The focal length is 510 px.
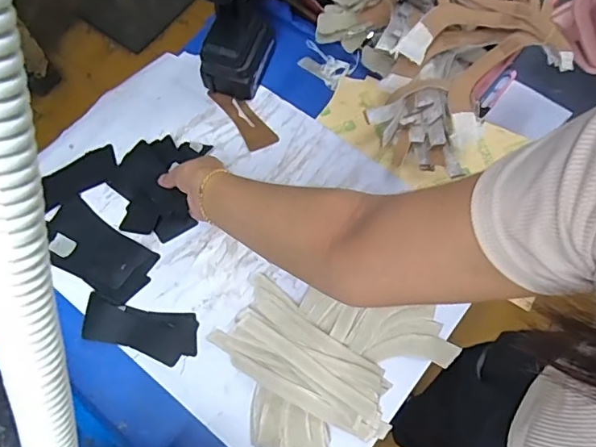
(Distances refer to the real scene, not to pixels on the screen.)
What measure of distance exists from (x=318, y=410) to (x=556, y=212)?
1.337ft

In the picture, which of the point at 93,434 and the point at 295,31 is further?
the point at 295,31

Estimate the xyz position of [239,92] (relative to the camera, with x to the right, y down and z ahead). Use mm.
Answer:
(-81, -181, 701)

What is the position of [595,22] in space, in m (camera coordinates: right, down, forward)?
(0.424, -0.286, 0.725)

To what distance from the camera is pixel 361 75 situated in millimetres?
717

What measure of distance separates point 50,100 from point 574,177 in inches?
63.47

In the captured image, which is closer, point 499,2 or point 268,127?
point 499,2

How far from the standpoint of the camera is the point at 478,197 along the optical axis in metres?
0.267

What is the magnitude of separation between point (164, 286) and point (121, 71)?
3.968ft

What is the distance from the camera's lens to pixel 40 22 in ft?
5.305

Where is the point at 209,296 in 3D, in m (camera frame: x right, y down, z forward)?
(-0.109, 0.090, 0.628)

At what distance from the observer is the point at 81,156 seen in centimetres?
69.6

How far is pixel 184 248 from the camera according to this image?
65.2cm

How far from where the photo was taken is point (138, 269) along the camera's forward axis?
638mm

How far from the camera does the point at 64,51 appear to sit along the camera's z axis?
1644 mm

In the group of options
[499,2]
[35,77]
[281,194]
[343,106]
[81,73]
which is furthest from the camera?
[81,73]

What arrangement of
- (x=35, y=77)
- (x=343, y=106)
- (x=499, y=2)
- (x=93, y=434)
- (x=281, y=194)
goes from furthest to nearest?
(x=35, y=77) → (x=343, y=106) → (x=499, y=2) → (x=93, y=434) → (x=281, y=194)

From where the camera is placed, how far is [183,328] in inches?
24.14

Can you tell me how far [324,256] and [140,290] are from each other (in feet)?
1.108

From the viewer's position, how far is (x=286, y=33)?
745mm

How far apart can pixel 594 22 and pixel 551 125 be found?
17.0 cm

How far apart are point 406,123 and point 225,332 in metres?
0.329
